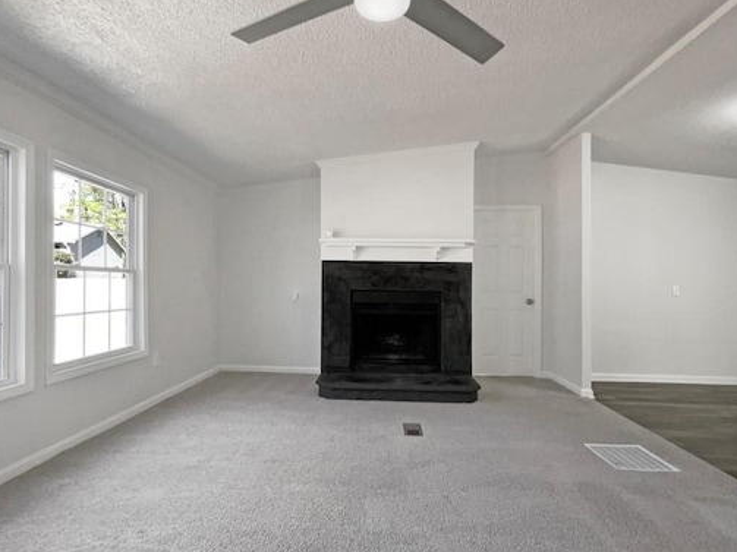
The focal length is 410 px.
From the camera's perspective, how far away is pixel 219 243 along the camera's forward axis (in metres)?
5.33

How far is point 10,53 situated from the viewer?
2252 millimetres

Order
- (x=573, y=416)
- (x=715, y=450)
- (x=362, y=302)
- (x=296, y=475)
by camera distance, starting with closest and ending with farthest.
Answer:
(x=296, y=475) < (x=715, y=450) < (x=573, y=416) < (x=362, y=302)

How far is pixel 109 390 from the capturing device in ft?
10.5

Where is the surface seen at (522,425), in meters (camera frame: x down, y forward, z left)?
(1.21, 3.31, -1.25)

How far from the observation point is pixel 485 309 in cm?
522

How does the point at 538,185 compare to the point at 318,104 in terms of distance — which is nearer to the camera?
the point at 318,104

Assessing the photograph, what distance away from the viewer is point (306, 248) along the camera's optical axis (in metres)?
5.27

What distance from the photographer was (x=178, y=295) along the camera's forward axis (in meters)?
4.32

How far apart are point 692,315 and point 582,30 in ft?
13.3

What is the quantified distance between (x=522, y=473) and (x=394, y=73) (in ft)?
8.70

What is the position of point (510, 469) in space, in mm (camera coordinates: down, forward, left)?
(1182, 2496, -869)

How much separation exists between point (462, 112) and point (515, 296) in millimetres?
2581

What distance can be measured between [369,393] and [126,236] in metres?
2.65

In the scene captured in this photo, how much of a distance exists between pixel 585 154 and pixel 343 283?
2.83m

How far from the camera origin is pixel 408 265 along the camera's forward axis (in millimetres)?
4456

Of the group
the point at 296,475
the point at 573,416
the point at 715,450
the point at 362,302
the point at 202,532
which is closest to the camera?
the point at 202,532

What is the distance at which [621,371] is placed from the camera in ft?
16.2

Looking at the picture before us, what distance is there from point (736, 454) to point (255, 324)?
4.72m

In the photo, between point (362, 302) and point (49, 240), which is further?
point (362, 302)

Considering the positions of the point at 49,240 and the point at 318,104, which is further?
the point at 318,104

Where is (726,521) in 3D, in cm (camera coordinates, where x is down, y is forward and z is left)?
(116, 192, -169)

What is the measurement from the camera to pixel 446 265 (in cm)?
444
